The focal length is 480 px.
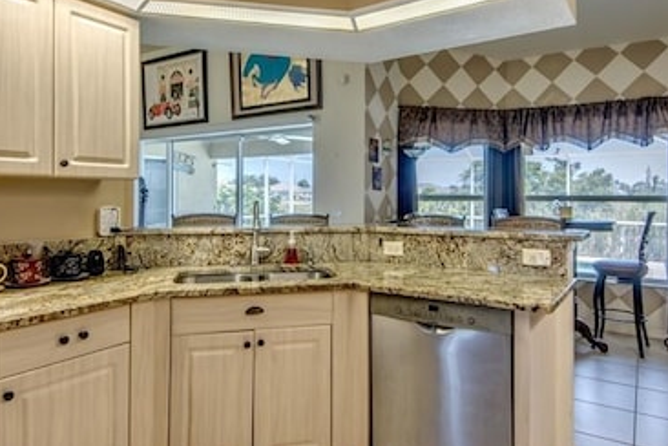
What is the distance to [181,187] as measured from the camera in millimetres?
5974

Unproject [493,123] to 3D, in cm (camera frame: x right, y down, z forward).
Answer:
(163, -103, 480)

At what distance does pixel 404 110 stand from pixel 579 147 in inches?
68.6

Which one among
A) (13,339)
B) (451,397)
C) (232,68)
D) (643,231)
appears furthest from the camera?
(232,68)

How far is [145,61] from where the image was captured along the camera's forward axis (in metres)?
5.70

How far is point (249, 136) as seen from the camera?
5154mm

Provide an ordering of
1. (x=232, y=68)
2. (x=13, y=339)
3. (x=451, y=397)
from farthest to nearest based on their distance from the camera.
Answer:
(x=232, y=68), (x=451, y=397), (x=13, y=339)

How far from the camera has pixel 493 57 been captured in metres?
4.81

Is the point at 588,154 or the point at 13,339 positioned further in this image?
the point at 588,154

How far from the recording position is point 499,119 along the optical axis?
190 inches

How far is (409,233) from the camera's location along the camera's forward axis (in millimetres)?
2623

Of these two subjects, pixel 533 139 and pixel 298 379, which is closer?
pixel 298 379

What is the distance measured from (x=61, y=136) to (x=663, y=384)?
152 inches

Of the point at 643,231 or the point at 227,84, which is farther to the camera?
the point at 227,84

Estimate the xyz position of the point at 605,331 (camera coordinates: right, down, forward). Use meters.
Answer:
(2.57, 1.01, 4.59)

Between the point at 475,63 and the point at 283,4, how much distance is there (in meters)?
3.39

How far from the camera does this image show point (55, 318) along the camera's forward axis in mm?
1670

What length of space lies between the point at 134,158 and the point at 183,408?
1.14m

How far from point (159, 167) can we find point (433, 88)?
3538mm

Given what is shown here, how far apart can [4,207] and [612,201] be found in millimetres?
4826

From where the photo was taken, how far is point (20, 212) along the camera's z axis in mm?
2152

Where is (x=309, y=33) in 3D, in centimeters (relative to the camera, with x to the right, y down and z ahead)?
(-12, -91, 223)

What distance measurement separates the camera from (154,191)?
6144 millimetres
